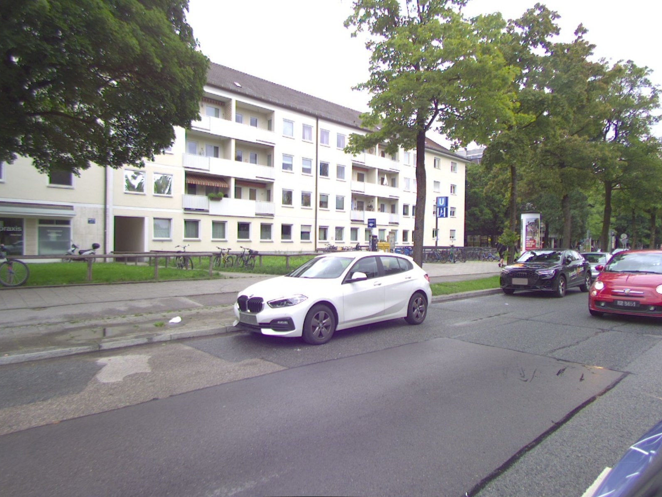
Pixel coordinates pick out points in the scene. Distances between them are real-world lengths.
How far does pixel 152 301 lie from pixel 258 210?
2437 cm

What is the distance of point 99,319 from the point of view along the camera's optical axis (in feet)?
24.7

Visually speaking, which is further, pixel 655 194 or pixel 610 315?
pixel 655 194

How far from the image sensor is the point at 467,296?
13099mm

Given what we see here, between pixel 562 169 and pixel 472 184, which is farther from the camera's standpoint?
pixel 472 184

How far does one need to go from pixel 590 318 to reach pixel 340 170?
3443cm

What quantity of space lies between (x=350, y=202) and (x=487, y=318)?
1284 inches

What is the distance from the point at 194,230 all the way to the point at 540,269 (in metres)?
23.7

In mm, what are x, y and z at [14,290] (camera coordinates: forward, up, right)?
(9996, -1005, -7964)

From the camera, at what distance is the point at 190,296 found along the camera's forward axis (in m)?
10.3

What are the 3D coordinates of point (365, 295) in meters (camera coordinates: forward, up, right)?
(7.25, -0.79, 0.59)

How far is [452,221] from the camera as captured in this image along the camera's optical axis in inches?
2167

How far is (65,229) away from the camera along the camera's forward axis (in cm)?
2379

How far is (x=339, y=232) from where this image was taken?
40.9 metres

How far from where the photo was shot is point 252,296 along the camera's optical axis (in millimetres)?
6654

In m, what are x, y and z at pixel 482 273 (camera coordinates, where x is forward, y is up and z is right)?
(20.64, -1.16, 7.44)

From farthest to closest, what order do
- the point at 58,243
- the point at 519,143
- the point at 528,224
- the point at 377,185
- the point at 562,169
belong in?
the point at 377,185 > the point at 528,224 > the point at 58,243 > the point at 562,169 > the point at 519,143

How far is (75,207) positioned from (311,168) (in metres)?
19.6

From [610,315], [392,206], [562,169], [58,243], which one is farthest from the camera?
[392,206]

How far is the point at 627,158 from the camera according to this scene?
82.6 ft

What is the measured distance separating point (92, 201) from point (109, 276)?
15.3 m

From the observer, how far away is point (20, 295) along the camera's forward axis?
30.8 feet

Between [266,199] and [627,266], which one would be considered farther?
[266,199]
